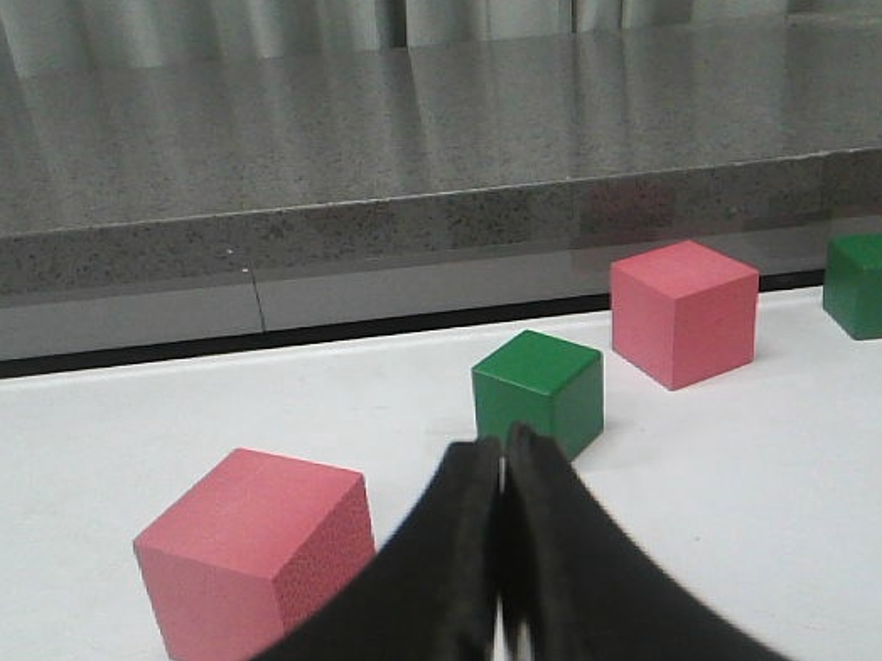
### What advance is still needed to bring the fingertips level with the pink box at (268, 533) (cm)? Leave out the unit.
15.6

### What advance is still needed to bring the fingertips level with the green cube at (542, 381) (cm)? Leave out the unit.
26.3

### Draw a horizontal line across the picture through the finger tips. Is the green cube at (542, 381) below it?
no

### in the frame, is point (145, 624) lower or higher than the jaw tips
lower

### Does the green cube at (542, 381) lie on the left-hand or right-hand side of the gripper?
right

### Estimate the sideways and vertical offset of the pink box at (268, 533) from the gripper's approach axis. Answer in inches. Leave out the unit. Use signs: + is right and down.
-3.2, 4.3

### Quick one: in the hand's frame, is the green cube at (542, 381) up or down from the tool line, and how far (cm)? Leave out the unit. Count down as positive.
10.3

